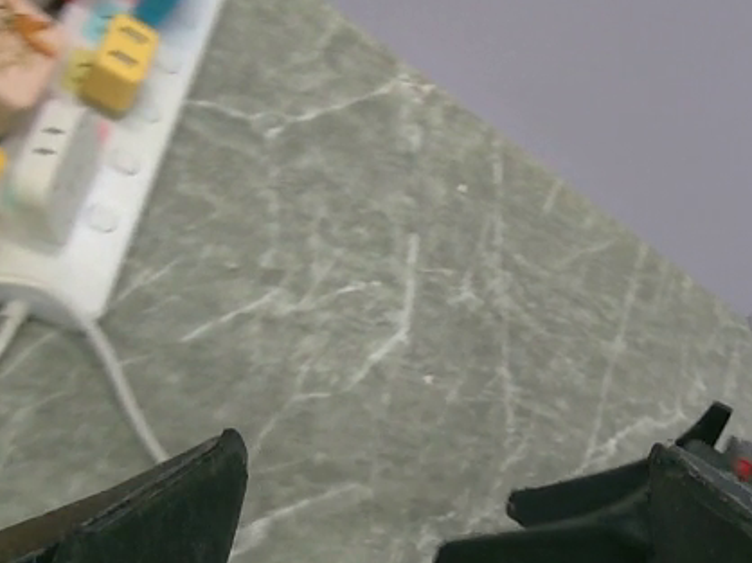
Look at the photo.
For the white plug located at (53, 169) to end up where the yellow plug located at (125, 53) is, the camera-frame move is 0.4 in right, 3.2 in up and 2.0 in forward.
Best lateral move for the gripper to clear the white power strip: right.
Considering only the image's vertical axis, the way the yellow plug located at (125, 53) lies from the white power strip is up.
